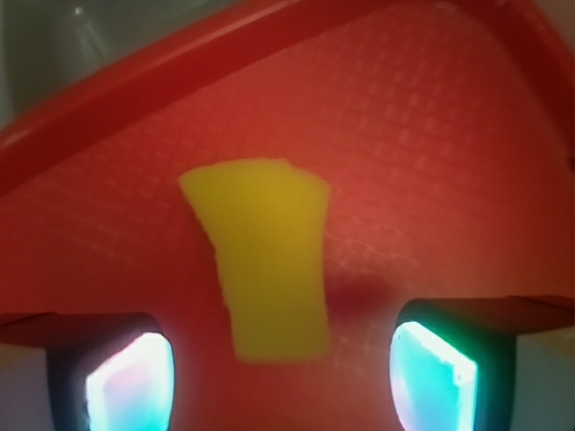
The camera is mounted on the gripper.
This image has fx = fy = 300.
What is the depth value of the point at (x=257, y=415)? 0.106 metres
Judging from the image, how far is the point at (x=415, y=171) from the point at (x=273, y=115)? 0.061 metres
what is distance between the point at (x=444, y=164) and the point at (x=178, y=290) 0.116 metres
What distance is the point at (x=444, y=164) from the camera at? 0.121 metres
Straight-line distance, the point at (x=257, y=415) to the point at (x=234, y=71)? 0.137 metres
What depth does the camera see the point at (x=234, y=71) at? 0.125 metres
